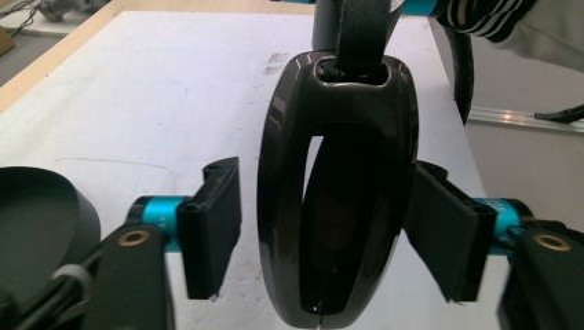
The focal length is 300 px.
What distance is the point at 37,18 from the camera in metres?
1.849

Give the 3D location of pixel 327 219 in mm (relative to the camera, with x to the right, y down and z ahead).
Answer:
(10, 15, 83)

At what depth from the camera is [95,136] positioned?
0.309 meters

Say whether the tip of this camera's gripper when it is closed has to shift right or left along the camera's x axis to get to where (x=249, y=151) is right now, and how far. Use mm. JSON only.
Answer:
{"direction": "left", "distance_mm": 50}

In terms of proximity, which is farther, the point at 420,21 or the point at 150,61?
the point at 420,21

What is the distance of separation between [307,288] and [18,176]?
287 millimetres

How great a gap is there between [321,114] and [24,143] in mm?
368

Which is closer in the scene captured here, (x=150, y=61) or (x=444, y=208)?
(x=444, y=208)

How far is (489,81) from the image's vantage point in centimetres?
129.5

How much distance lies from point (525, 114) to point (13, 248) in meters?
1.476

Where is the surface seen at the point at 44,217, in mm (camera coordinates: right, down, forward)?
(-206, 44, 247)

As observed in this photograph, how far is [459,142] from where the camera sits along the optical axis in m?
0.285

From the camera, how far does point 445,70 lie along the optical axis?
0.360 meters

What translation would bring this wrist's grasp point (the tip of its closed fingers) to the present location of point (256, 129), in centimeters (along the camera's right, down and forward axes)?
(-4.6, -4.3, 19.2)

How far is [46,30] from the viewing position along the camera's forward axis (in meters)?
1.752

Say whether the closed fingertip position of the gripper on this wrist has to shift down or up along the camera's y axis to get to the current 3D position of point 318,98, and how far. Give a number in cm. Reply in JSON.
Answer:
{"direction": "up", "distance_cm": 2.3}

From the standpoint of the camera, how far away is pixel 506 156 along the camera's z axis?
40.42 inches

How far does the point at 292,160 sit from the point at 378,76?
0.099 feet

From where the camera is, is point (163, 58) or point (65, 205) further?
point (163, 58)

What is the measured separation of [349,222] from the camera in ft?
0.273

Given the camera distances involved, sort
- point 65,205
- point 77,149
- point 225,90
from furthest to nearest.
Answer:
point 225,90
point 77,149
point 65,205

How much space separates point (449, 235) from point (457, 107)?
0.299 meters

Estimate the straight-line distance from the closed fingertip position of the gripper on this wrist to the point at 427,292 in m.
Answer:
0.143

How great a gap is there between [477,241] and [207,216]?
2.39 inches

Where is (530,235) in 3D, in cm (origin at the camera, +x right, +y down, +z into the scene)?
(5.0, 1.5, 6.2)

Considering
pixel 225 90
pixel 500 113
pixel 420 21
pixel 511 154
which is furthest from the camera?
pixel 500 113

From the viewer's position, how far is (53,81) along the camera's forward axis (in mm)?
375
